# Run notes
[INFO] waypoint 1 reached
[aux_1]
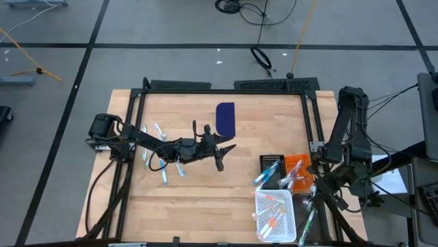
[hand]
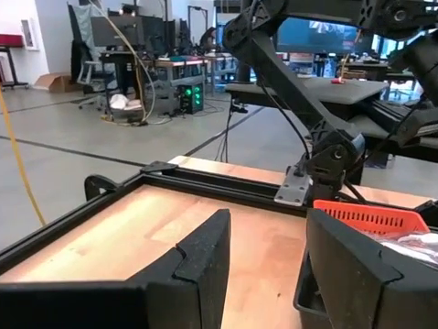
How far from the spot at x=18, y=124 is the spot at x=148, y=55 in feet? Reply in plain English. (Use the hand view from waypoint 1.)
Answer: The spot at x=18, y=124 lies at a distance from the spot at x=148, y=55 of about 6.7 ft.
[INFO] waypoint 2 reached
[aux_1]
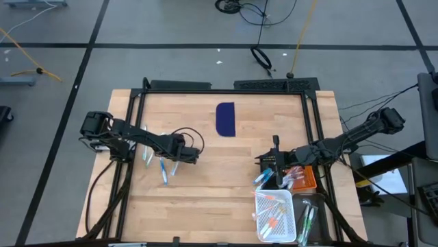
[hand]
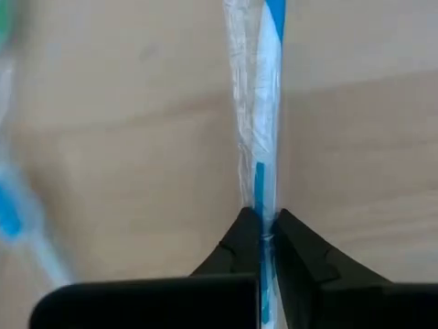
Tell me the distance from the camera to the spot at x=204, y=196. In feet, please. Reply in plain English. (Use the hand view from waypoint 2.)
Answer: From the lens, the spot at x=204, y=196 is about 0.4 ft away.
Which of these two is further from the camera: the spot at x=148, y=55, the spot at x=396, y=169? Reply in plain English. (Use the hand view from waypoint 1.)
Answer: Of the spot at x=148, y=55 and the spot at x=396, y=169, the camera is farther from the spot at x=148, y=55.
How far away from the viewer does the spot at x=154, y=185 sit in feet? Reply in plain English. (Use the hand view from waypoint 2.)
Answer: The spot at x=154, y=185 is at a depth of 0.4 ft.
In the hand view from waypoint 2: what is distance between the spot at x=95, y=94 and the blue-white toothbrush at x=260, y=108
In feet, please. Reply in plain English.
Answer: The real-world distance between the spot at x=95, y=94 and the blue-white toothbrush at x=260, y=108 is approximately 0.2 ft.
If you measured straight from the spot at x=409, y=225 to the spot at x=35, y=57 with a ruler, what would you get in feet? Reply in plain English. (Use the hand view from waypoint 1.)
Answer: The distance separating the spot at x=409, y=225 and the spot at x=35, y=57 is roughly 22.7 ft.
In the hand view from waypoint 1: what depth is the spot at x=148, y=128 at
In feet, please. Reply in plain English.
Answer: The photo places the spot at x=148, y=128 at a depth of 13.5 ft.
